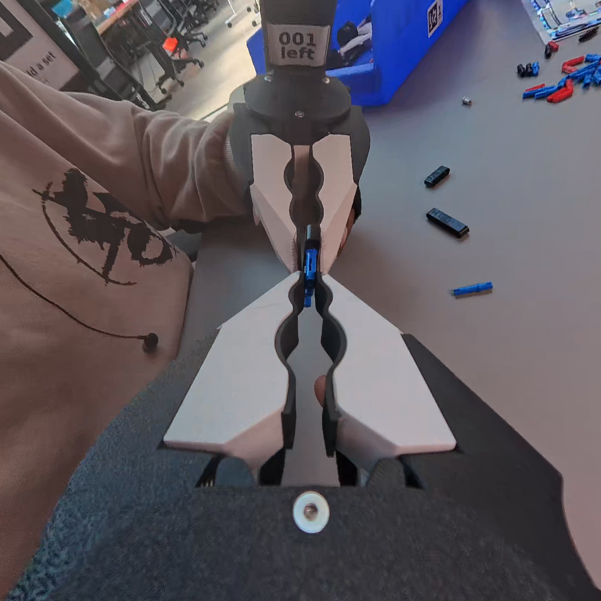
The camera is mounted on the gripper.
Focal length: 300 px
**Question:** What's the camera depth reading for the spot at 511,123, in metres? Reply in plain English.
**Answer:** Relative to the camera, the spot at 511,123 sits at a depth of 0.270 metres.

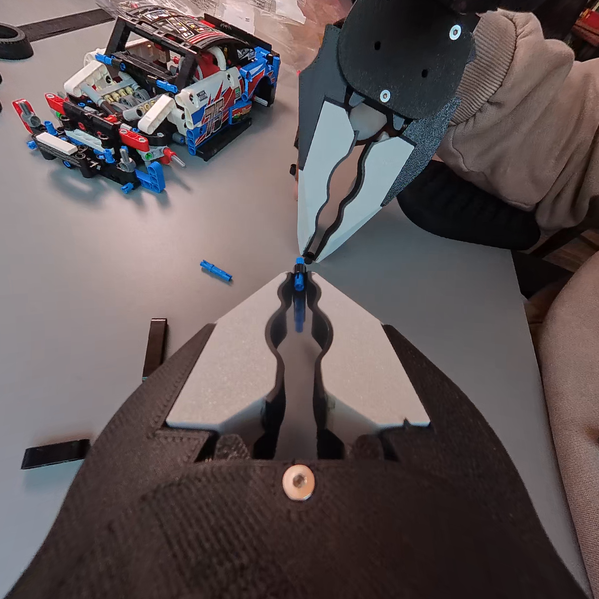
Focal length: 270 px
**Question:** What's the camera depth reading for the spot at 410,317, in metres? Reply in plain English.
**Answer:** Relative to the camera, the spot at 410,317 sits at a depth of 0.220 metres.

